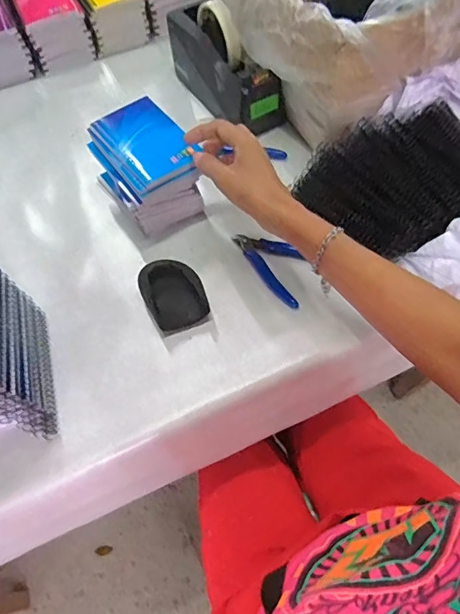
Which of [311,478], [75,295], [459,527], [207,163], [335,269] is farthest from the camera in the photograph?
[311,478]

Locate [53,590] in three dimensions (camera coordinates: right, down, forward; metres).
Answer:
(-0.407, 0.654, 1.038)

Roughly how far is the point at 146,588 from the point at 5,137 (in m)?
0.977

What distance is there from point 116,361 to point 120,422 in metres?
0.069

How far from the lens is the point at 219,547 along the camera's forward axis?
0.558m

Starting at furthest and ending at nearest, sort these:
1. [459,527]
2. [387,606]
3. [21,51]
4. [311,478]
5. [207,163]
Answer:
[21,51]
[311,478]
[207,163]
[459,527]
[387,606]

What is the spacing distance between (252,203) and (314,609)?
335 millimetres

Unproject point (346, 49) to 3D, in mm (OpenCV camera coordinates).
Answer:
(122, -269, 503)

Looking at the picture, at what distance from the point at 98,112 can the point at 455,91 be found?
1.618 feet

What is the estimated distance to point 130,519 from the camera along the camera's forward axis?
1113 millimetres

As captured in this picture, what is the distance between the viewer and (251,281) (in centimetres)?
53.9

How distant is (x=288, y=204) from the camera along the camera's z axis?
437 mm

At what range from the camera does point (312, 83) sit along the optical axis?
55.1cm

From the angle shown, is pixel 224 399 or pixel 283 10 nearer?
pixel 224 399

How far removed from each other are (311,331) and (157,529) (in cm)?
83.4

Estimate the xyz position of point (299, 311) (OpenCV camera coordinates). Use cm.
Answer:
(7.8, 0.6, 51.7)

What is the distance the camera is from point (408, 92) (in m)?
0.588

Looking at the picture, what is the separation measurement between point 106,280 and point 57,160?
0.231 meters

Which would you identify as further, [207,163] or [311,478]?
[311,478]

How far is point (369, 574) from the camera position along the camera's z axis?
28.5 centimetres

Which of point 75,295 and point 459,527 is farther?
point 75,295

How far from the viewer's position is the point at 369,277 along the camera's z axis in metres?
0.416

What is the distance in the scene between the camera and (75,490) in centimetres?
46.0
